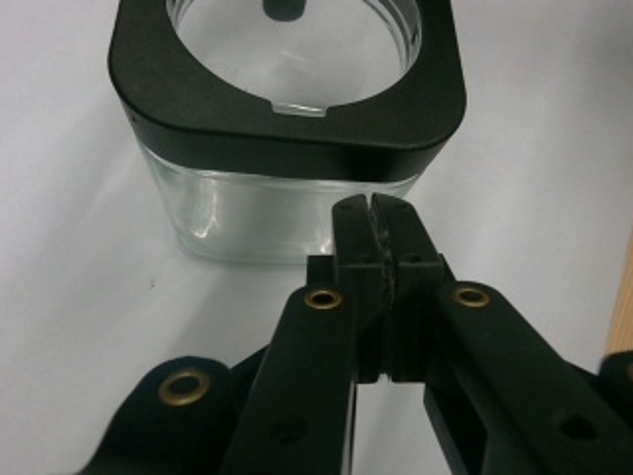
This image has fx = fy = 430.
Which object, the point at (159, 361) or the point at (552, 72), has more distance to the camera? -> The point at (552, 72)
How far from the point at (453, 76) is the black square collar at pixel (285, 109)? -> 40 millimetres
Which one is more in the foreground, the black square collar at pixel (285, 109) or the point at (103, 64)? -> The black square collar at pixel (285, 109)
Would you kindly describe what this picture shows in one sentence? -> A black gripper with brass-coloured rings at its joints is in front of a clear, square-shaped container with a black rim, which sits on a white surface.
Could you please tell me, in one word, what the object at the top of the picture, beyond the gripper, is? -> Container
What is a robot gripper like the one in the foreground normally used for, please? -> It is normally used for grasping and moving objects.
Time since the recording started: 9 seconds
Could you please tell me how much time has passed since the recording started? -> 9 seconds have passed since the recording started.
